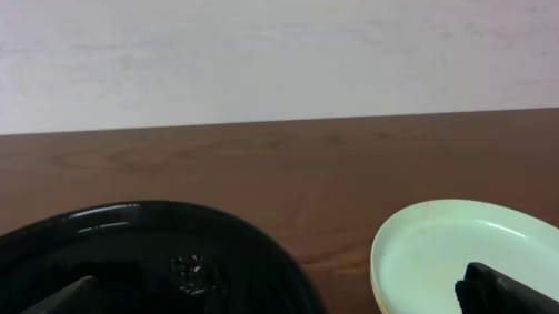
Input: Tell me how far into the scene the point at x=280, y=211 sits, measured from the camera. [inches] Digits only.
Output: 15.8
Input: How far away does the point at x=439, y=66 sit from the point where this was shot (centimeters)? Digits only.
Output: 59.7
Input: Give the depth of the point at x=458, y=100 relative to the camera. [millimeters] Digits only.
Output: 627
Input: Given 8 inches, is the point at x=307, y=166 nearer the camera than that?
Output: no
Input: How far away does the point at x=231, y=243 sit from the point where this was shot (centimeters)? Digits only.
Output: 33.9
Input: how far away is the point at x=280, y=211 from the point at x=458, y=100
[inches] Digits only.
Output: 16.2
